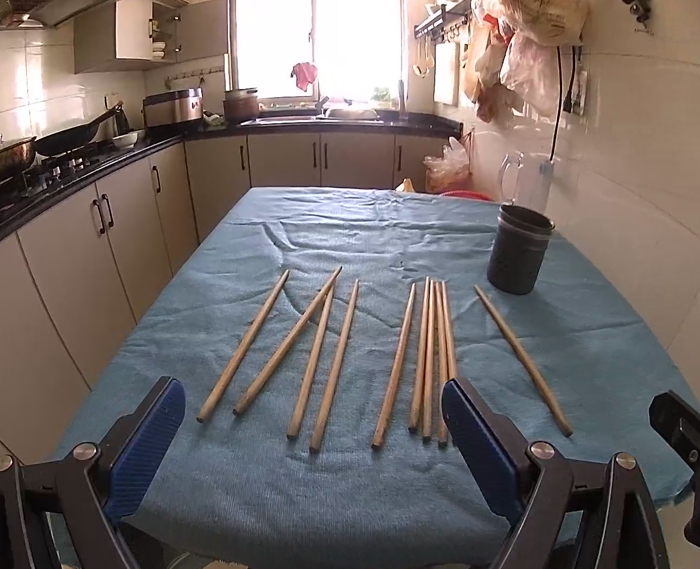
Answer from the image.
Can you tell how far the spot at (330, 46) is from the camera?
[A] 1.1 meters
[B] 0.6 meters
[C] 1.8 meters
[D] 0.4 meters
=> C
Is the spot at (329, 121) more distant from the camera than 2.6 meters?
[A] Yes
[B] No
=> B
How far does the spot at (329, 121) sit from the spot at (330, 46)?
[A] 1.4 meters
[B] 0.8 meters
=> B
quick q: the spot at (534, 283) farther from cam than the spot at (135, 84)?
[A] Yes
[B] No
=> B
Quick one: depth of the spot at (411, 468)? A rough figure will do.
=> 0.2 meters
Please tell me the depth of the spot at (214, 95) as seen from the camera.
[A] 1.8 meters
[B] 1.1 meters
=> A
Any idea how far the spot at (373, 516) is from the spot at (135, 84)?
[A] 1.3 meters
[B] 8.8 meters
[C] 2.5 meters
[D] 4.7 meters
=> C
